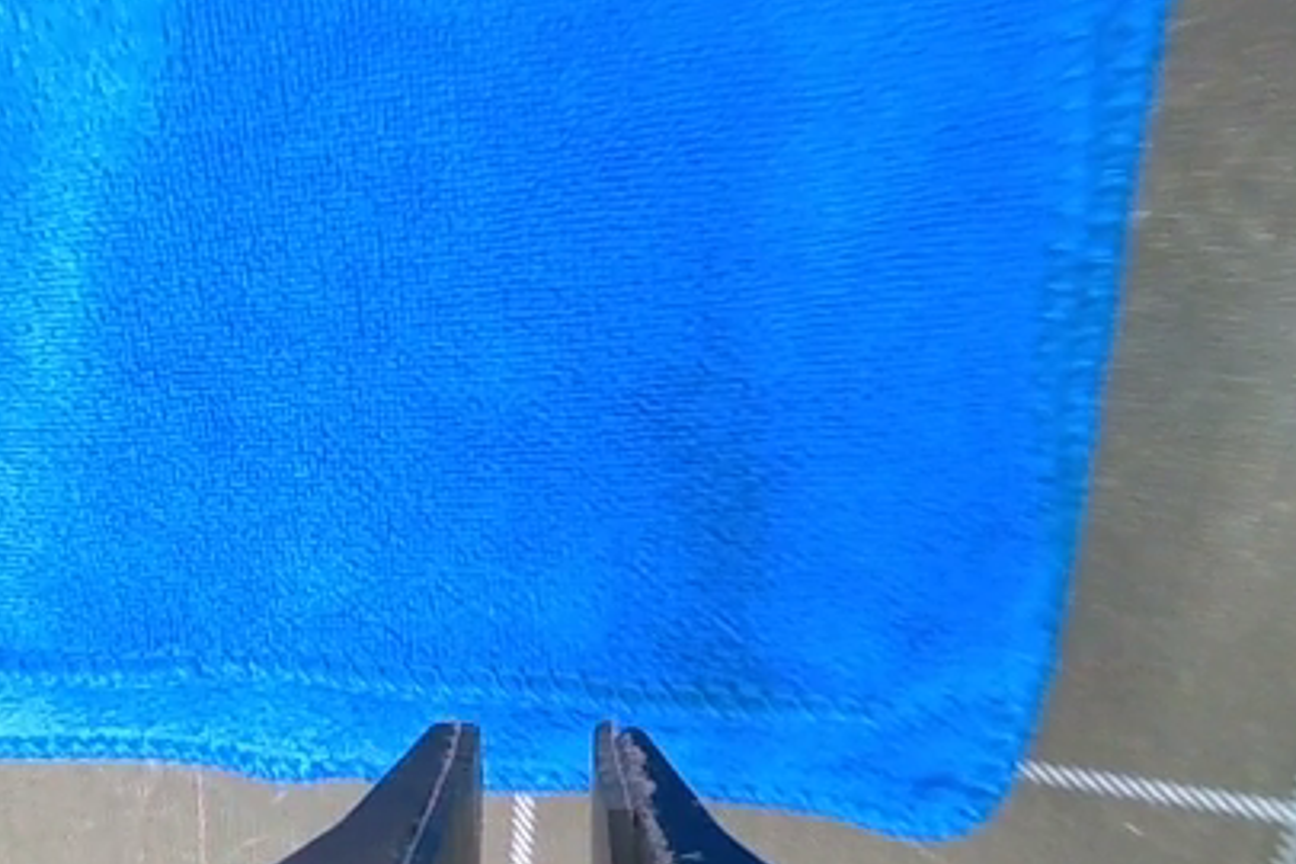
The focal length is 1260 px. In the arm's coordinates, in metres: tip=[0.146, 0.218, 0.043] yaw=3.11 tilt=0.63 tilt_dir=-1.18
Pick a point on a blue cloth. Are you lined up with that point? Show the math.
Blue cloth: pixel (264, 312)
Spot straight below the gripper: (595, 681)
Offset right in the picture ≈ -0.047 m
Offset up in the picture ≈ 0.051 m
Picture right, in the arm's axes = (cos(yaw), sin(yaw)) = (cos(3.11), sin(3.11)) = (-1.000, 0.032)
Picture up, in the arm's axes = (-sin(yaw), cos(yaw)) = (-0.032, -1.000)
Move = offset right * picture right + offset up * picture up = -0.047 * (-1.000, 0.032) + 0.051 * (-0.032, -1.000) = (0.045, -0.053) m
New position = tip + move = (0.146, 0.218) + (0.045, -0.053) = (0.191, 0.165) m
Distance to move = sqrt(0.045^2 + (-0.053)^2) = 0.070 m
Lined up (within 0.02 m)? 0.070 >= 0.02, so no
